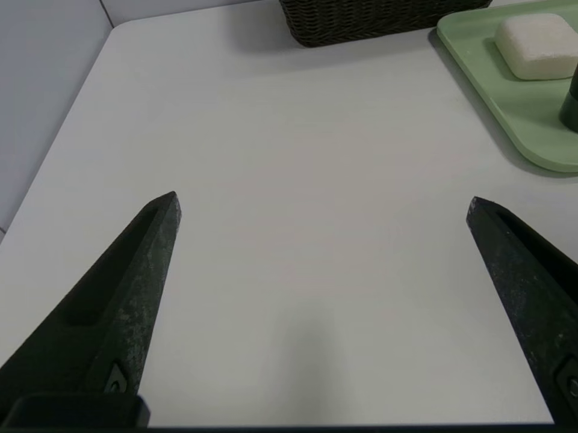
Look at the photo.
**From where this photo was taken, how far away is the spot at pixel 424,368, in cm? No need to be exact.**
21cm

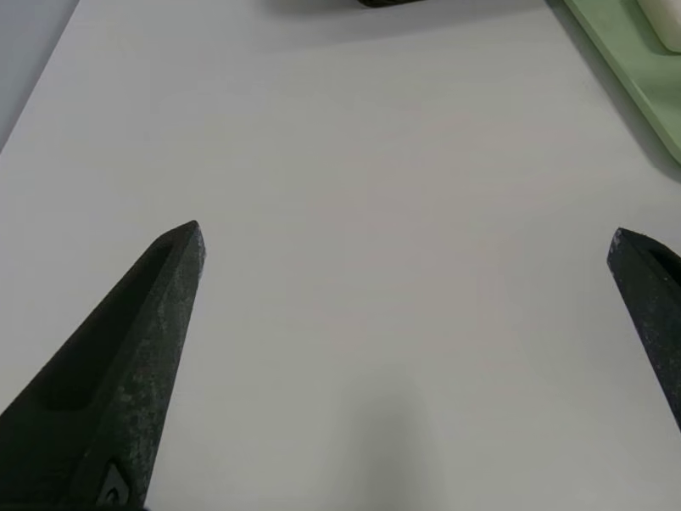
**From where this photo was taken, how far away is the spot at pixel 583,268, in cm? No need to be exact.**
26cm

